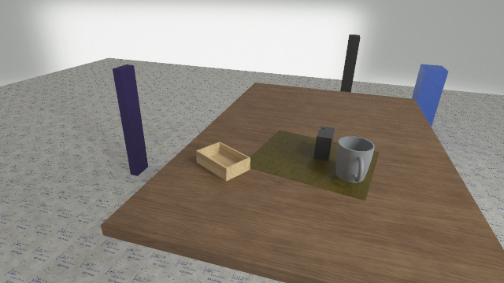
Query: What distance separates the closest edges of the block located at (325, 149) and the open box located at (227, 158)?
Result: 0.178 meters.
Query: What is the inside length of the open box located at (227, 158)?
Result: 0.109 meters.
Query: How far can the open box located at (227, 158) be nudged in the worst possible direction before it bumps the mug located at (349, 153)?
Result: 0.204 meters.
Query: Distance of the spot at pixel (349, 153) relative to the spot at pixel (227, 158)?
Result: 0.300 meters.
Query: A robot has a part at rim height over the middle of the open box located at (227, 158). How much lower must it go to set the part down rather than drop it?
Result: 0.030 meters.
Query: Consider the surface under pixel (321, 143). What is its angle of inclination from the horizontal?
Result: 90°.
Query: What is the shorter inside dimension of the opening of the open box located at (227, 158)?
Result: 0.068 meters.
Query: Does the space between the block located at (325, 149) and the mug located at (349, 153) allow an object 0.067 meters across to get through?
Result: No.
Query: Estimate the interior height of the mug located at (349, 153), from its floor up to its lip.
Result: 0.082 meters.
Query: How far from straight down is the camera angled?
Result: 64°.
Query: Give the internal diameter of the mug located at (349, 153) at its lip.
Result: 0.074 meters.
